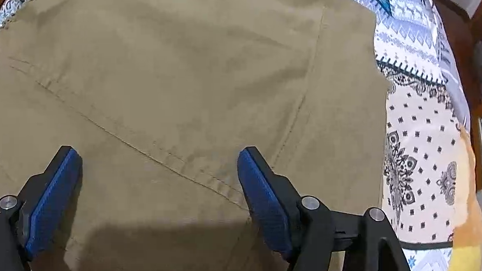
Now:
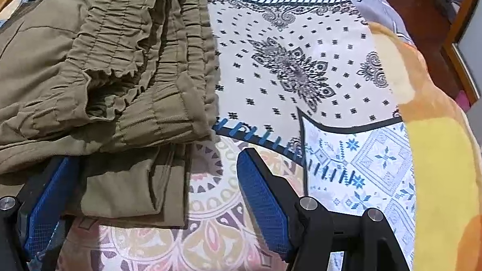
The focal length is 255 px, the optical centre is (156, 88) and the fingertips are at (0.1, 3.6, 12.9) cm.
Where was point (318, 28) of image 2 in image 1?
[418, 114]
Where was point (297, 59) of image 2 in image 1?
[393, 147]
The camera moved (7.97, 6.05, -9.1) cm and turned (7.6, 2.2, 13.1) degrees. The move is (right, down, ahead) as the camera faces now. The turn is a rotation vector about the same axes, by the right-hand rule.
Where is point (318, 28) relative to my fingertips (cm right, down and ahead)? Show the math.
Match in image 1: (418, 114)
Lens distortion: too large to triangulate
Depth ≈ 26.3 cm
Right of the camera ≈ 20.0 cm
Down from the camera ≈ -7.5 cm
From the fingertips = (right, down, depth) - fingertips = (20.0, -7.5, 26.3) - (0.1, 3.6, 12.9) = (19.9, -11.1, 13.4) cm
If I closed now, would that point be between the fingertips? no
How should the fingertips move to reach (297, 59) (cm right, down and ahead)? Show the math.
Match in image 1: (393, 147)
Lens distortion: too large to triangulate
Depth ≈ 26.3 cm
Right of the camera ≈ 16.5 cm
Down from the camera ≈ -3.5 cm
From the fingertips = (right, down, depth) - fingertips = (16.5, -3.5, 26.3) - (0.1, 3.6, 12.9) = (16.4, -7.1, 13.4) cm
If I closed now, would that point be between the fingertips? no
